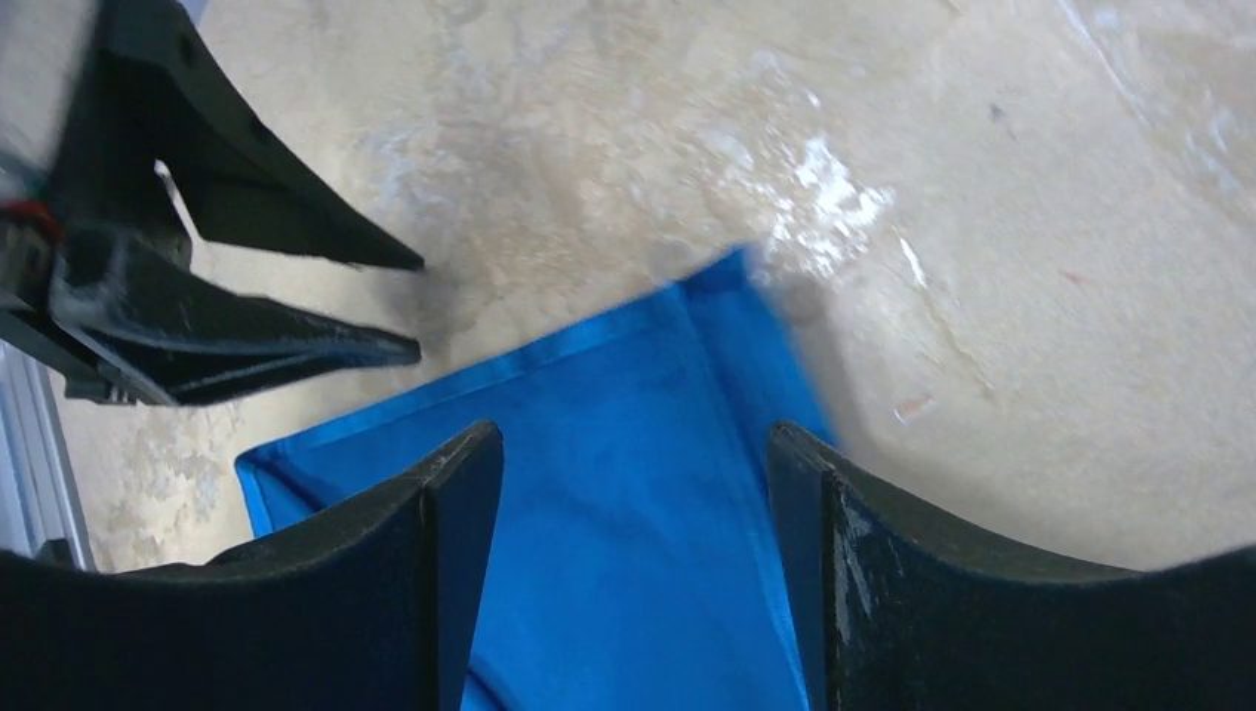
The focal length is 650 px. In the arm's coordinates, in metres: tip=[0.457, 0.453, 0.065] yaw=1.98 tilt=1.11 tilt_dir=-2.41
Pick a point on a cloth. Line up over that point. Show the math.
Cloth: at (634, 608)
Spot straight below the gripper: (713, 433)
Gap right in the image: about -0.029 m
Gap up in the image: about -0.052 m
Image right, in the arm's axes = (cos(yaw), sin(yaw)) = (cos(1.98), sin(1.98)) = (-0.398, 0.917)
Image up, in the arm's axes = (-sin(yaw), cos(yaw)) = (-0.917, -0.398)
Move = gap right * image right + gap up * image up = -0.029 * (-0.398, 0.917) + (-0.052) * (-0.917, -0.398) = (0.059, -0.006) m
Target = tip + move = (0.457, 0.453) + (0.059, -0.006) = (0.516, 0.447) m
Length of the move = sqrt(0.059^2 + (-0.006)^2) = 0.059 m
Lined up before moving (within 0.02 m)? 0.059 >= 0.02, so no
